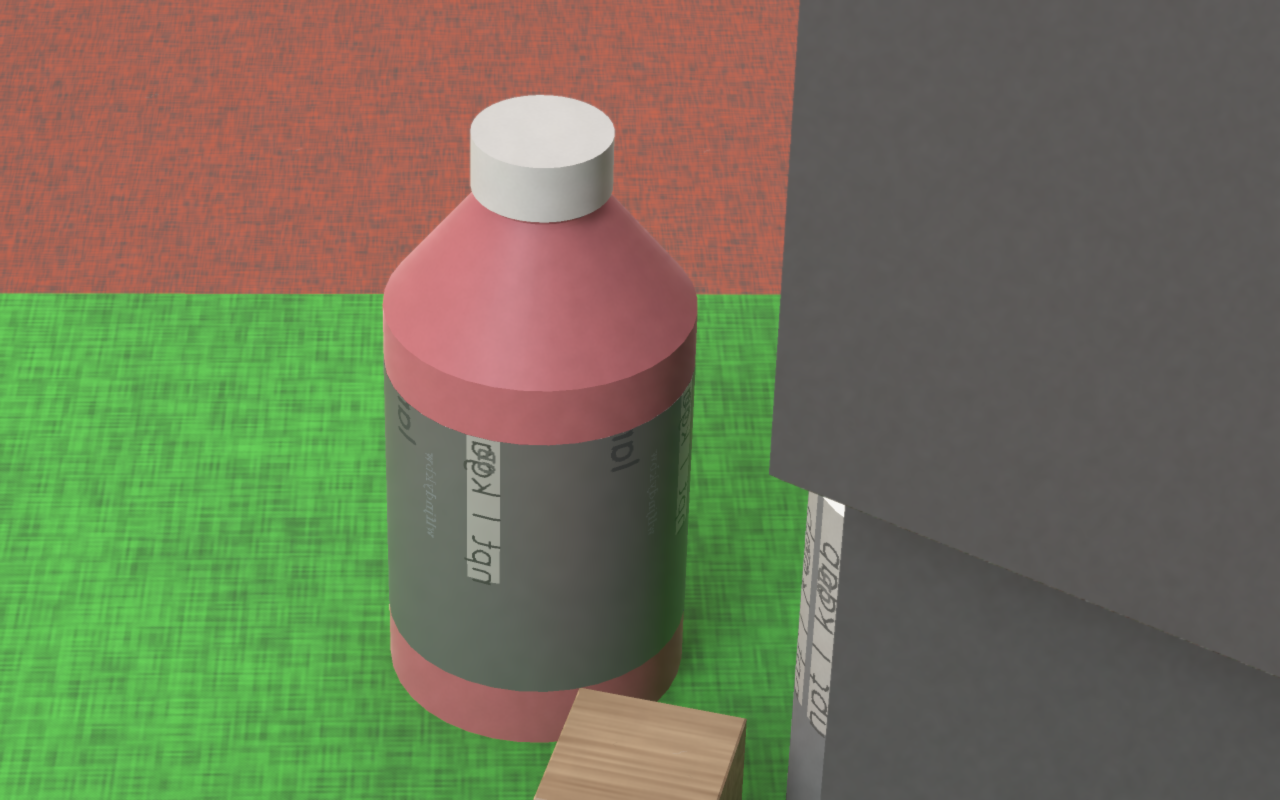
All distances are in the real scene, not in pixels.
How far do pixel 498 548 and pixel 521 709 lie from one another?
1.77 inches

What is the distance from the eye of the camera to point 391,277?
26.53 inches

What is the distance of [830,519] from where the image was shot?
60.1 centimetres

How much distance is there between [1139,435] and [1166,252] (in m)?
0.026

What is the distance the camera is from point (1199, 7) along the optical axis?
0.342 metres

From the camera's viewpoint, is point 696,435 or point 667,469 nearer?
point 667,469

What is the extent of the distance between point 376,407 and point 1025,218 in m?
0.448

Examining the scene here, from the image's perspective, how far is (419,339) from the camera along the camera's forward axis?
65.1cm

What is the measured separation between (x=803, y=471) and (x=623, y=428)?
0.247 meters

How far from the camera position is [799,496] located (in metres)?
0.775

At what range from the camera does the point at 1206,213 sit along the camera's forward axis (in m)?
0.354

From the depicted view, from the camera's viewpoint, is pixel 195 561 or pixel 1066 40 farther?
pixel 195 561

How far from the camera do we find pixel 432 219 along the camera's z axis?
2.389 metres

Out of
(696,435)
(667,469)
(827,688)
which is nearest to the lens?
(827,688)

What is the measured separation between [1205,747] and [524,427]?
248 millimetres

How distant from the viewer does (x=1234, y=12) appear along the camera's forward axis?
34.0 centimetres

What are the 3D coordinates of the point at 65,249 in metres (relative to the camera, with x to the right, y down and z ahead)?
(-0.433, -0.113, 2.339)

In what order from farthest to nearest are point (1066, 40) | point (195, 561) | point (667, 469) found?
point (195, 561) > point (667, 469) > point (1066, 40)

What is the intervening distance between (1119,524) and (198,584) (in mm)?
394

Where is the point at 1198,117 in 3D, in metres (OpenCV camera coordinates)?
(0.063, -0.032, 0.349)

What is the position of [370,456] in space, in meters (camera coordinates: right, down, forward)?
(-0.068, 0.014, 0.784)

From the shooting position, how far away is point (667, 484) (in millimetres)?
675

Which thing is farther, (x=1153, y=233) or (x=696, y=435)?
(x=696, y=435)
